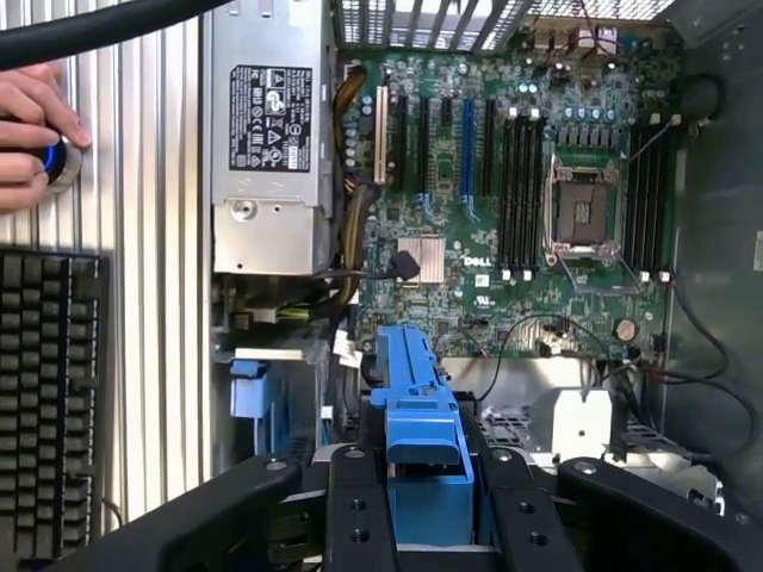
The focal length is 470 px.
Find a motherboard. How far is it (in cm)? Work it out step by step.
Location: (528, 197)
Opposite edges: (509, 356), (512, 45)
Span in pixels = sqrt((512 - 509)**2 + (356 - 45)**2) = 311 px
Actual span ~ 30.0 cm
Distance from the camera = focal length * actual span / span in pixels = 470 * 30.0 / 311 = 45.3 cm
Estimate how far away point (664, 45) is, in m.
0.441
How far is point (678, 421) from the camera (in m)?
0.449
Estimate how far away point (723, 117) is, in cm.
40.1
